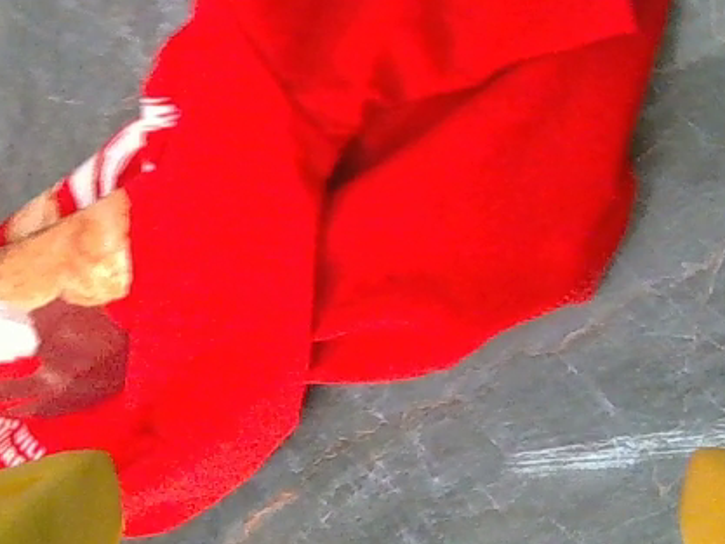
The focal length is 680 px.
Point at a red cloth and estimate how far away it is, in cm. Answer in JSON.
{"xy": [402, 75], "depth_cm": 18.4}
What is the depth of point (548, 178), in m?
0.17
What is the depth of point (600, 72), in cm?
15.6
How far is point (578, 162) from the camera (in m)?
0.17
